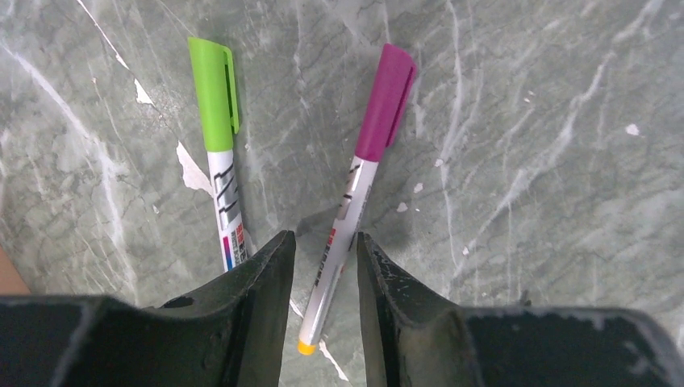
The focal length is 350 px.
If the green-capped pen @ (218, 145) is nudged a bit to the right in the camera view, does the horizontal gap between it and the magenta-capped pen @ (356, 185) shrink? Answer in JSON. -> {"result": "yes"}
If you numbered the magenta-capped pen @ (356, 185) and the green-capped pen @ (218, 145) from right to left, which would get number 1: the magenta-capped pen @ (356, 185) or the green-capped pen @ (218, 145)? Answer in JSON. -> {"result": "the magenta-capped pen"}
